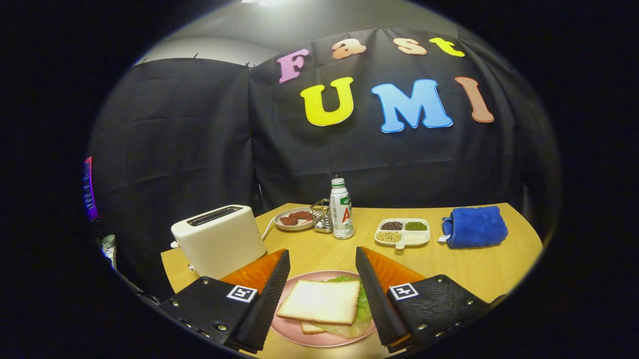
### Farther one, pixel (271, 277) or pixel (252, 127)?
The more distant is pixel (252, 127).

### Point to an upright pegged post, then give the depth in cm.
I can't find the upright pegged post in this picture.

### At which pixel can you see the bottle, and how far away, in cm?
(342, 210), 46.3cm

